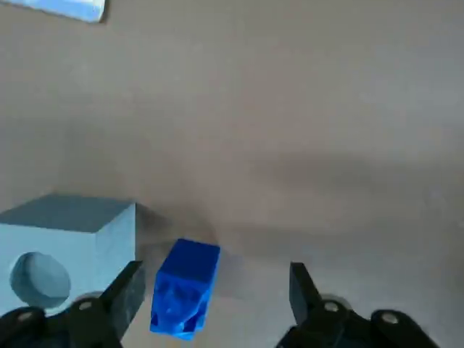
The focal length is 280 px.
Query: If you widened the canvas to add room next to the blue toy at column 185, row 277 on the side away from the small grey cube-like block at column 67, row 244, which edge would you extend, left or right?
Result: Right.
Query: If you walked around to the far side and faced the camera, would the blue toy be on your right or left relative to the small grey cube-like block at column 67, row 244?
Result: Left.
